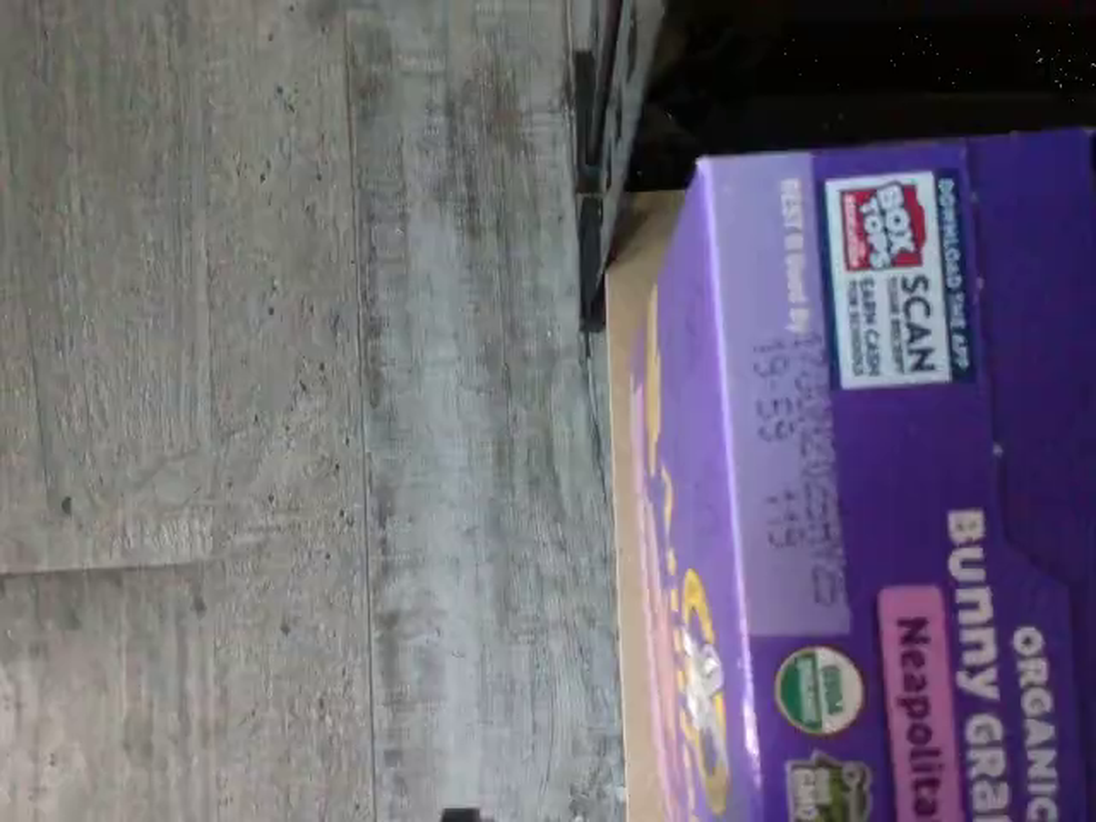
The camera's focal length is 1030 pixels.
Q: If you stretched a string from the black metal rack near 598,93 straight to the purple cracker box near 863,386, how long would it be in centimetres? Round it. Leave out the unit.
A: 23
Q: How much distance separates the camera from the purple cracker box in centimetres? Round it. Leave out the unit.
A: 12
